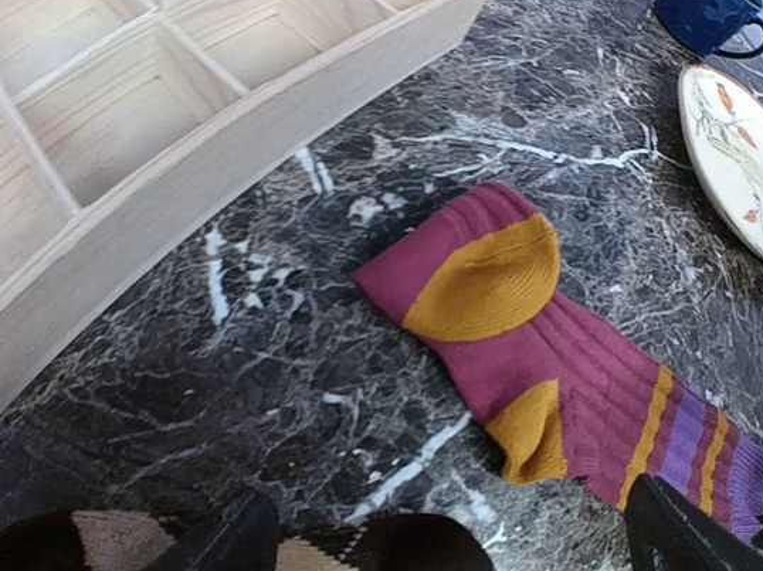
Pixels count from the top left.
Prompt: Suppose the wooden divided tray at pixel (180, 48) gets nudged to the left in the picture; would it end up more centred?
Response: No

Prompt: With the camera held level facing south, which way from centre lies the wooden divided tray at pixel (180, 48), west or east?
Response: East

